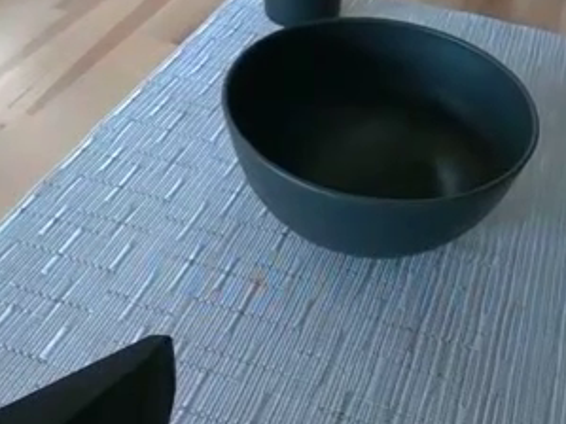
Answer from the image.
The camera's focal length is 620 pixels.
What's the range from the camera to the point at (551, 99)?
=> 0.434 m.
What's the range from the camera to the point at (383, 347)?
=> 0.284 m.
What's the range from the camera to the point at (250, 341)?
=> 0.288 m.
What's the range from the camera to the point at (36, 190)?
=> 0.360 m.
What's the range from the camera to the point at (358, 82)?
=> 0.360 m.
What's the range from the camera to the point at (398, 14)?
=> 0.516 m.
